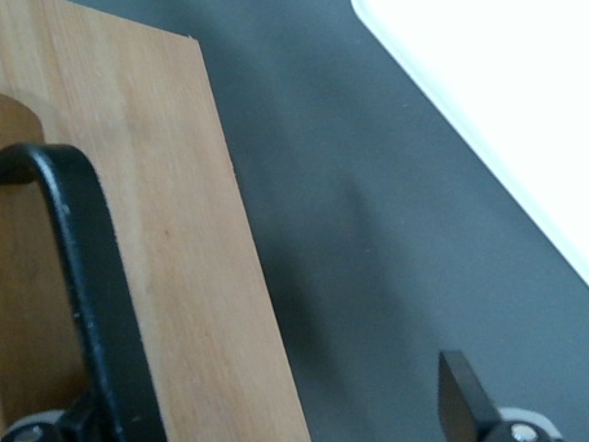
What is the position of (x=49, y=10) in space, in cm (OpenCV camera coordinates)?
(-10.6, -9.1, 21.4)

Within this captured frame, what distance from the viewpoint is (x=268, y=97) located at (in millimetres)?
411

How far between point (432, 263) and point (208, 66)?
0.26 metres

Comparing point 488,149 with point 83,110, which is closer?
point 83,110

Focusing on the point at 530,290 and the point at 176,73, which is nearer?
the point at 176,73

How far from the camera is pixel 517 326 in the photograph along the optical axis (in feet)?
1.07

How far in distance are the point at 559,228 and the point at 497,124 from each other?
0.08 metres

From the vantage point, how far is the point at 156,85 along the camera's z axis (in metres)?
0.25

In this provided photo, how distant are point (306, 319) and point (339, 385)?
0.193 feet

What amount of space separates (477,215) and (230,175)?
0.17m

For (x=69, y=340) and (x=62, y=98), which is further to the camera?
(x=62, y=98)

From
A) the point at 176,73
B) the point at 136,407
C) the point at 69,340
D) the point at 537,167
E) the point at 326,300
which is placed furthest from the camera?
the point at 326,300

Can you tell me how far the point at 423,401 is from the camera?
374 mm

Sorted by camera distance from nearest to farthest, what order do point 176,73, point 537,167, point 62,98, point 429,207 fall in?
point 62,98
point 176,73
point 537,167
point 429,207

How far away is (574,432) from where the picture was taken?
0.32 meters

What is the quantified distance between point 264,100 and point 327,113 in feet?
0.20

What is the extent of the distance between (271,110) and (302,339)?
194 millimetres

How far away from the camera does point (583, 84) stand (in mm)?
283

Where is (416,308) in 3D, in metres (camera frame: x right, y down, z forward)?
(0.090, 0.064, 0.366)

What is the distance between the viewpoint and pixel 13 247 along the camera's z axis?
0.15 metres

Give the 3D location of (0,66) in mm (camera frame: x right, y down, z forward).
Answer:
(-111, -58, 189)

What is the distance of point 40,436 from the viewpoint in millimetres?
104

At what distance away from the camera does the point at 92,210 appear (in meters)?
0.12
